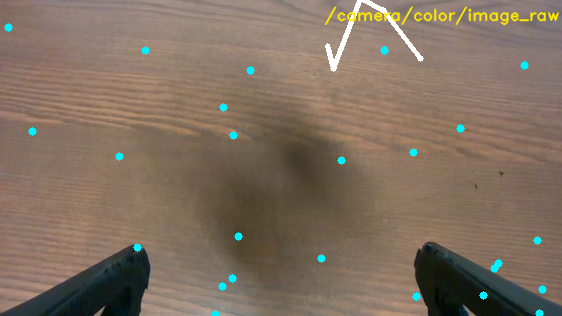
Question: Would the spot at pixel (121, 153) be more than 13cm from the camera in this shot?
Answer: Yep.

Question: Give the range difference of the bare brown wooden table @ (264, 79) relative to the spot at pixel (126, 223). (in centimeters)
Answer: 8.5

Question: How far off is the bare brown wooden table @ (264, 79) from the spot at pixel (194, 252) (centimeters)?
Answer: 22.1

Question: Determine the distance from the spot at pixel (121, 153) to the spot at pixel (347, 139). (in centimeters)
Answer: 25.5

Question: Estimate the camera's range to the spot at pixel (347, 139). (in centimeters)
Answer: 33.3

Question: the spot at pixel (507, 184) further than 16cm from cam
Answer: Yep.

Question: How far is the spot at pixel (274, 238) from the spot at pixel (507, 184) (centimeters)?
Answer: 26.7

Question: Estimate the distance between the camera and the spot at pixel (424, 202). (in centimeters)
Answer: 30.3

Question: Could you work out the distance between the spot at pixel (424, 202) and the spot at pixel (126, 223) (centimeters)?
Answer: 30.7

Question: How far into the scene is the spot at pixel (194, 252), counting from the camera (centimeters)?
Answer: 27.1

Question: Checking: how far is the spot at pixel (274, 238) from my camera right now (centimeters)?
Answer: 28.0

